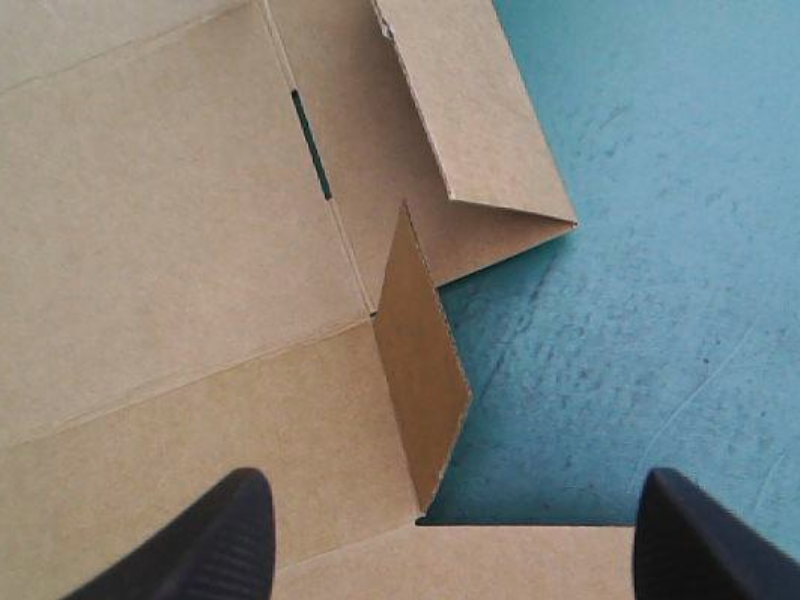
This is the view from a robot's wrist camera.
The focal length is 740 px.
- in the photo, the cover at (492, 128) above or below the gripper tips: Above.
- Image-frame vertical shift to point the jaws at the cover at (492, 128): Up.
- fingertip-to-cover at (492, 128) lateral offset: Right by 1.7 centimeters.
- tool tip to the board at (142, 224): 29.5 centimeters.
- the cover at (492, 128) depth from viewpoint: 28.1 centimeters.
